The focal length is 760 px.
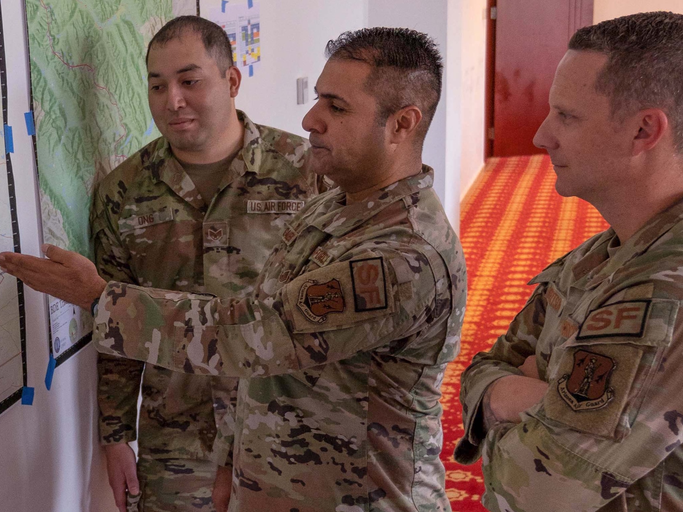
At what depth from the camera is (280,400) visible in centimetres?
147

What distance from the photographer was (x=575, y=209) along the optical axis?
22.9 feet

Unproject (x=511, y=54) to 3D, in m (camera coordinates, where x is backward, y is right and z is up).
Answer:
(-9.47, 2.11, 2.51)

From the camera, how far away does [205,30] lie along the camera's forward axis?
5.96ft

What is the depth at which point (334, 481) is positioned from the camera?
1455 mm

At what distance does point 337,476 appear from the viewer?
145 centimetres

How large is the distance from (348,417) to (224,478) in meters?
0.54

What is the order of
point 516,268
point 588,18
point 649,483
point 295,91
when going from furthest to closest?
1. point 588,18
2. point 516,268
3. point 295,91
4. point 649,483

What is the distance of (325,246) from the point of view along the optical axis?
1453mm

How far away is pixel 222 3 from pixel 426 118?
1.42 metres

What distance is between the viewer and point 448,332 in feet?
4.64

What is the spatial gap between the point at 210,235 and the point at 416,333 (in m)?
0.67

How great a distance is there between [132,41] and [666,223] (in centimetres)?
150

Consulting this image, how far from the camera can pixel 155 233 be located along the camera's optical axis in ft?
6.00

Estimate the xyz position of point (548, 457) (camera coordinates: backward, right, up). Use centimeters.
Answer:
(-101, 28, -27)

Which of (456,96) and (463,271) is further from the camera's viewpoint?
(456,96)

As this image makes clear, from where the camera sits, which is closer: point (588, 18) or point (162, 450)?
point (162, 450)

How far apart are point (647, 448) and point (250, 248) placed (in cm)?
112

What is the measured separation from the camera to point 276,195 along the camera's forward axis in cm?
189

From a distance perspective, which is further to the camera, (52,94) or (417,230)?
(52,94)

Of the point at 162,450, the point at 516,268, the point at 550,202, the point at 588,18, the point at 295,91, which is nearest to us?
the point at 162,450

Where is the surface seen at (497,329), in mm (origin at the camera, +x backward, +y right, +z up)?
(-4466, 918, -429)

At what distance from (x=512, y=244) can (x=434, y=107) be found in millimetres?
4639
